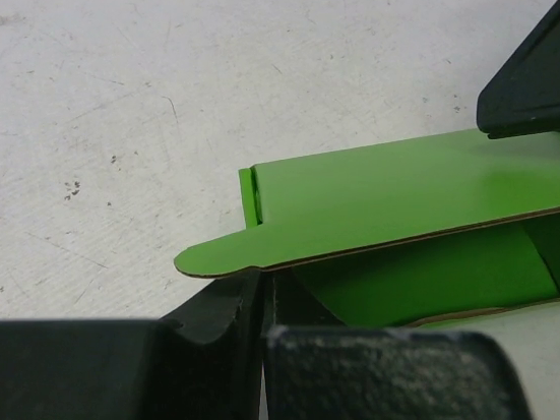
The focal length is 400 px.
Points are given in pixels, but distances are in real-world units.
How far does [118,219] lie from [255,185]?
7.5cm

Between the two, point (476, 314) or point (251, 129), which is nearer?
point (476, 314)

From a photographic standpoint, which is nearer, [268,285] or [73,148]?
[268,285]

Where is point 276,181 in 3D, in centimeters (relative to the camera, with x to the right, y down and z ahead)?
(-0.1, -1.2, 16.2)

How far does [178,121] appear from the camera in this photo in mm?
226

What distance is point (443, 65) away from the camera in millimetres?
241

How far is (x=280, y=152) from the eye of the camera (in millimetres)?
212

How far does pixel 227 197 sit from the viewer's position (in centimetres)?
19.9

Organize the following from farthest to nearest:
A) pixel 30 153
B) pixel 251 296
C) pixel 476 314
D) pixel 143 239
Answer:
pixel 30 153 > pixel 143 239 > pixel 476 314 > pixel 251 296

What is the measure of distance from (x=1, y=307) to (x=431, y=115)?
0.762 feet

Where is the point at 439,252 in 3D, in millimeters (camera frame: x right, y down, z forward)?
(71, 19, 178)

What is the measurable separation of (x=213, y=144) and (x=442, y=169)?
121 millimetres

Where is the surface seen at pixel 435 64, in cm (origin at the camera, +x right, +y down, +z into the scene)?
(9.5, -8.9, 24.2)

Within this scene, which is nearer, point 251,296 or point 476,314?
point 251,296

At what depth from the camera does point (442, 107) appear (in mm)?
224

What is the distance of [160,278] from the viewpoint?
17.9 centimetres

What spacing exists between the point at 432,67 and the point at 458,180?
0.138 meters

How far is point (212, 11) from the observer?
0.279m

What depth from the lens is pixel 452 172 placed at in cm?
13.7

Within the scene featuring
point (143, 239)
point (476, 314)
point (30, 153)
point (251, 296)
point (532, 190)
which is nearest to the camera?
point (251, 296)

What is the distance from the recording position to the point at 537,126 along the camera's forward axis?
117mm
